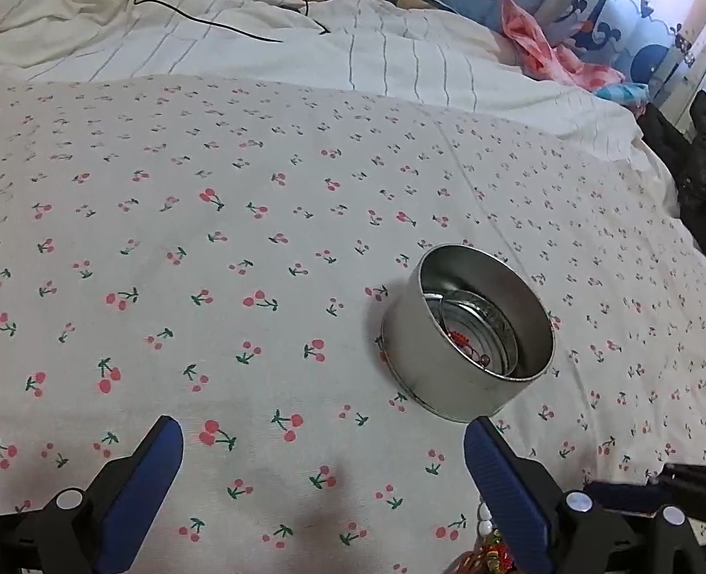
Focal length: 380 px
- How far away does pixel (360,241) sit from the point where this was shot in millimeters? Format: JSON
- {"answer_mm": 273}
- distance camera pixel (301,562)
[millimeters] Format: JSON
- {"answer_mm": 135}
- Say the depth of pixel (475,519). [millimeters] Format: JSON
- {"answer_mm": 167}
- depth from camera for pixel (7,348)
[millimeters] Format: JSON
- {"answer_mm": 140}
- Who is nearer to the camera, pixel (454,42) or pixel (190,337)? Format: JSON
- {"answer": "pixel (190,337)"}
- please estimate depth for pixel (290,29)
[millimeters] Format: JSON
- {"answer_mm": 541}
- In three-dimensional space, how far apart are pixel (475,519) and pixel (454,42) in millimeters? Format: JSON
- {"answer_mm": 919}
